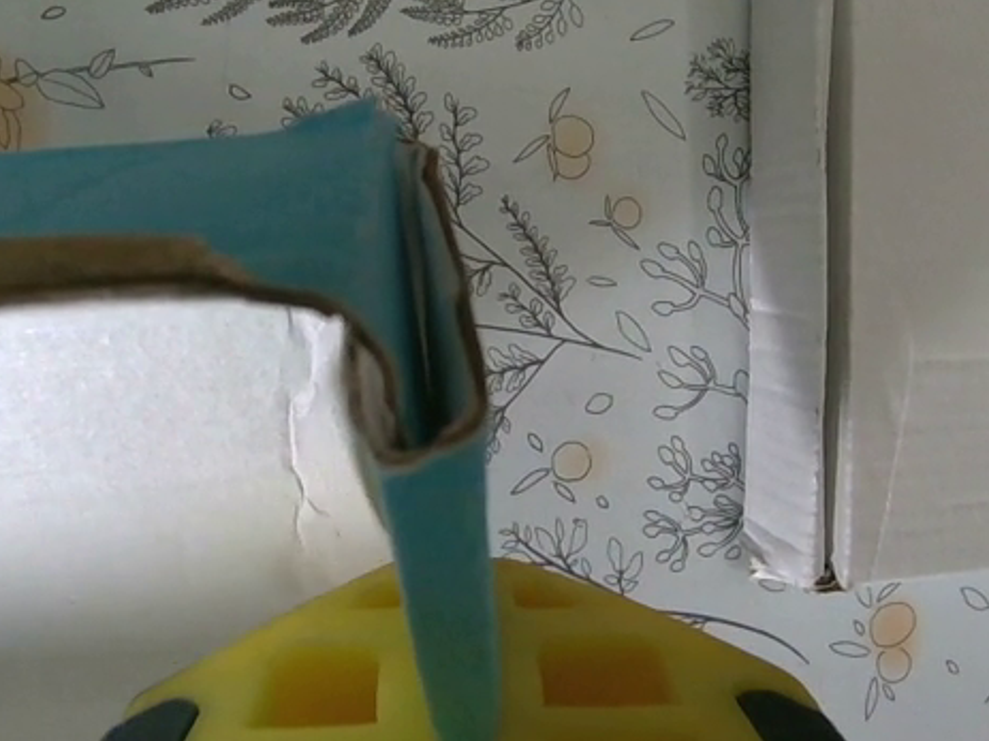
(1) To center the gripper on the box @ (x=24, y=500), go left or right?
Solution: Left
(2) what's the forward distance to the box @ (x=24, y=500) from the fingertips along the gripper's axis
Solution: 3.3 centimetres
